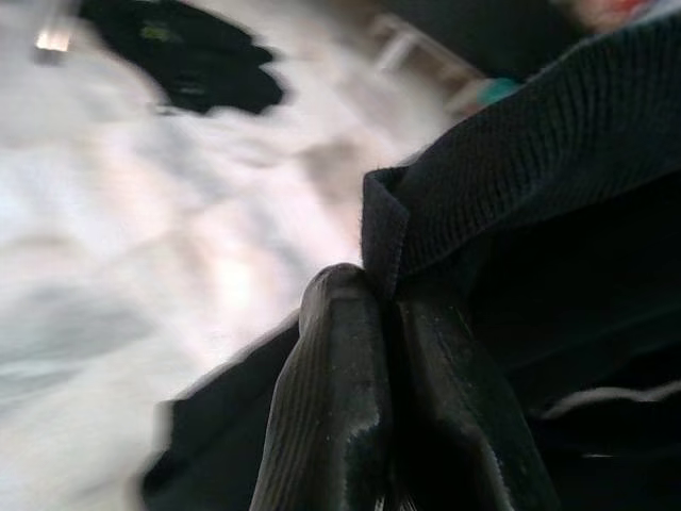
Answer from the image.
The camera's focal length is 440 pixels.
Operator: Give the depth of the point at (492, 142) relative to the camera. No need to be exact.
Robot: ~7 centimeters
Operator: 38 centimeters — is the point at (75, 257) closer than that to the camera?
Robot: nope
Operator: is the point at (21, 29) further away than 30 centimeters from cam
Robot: yep
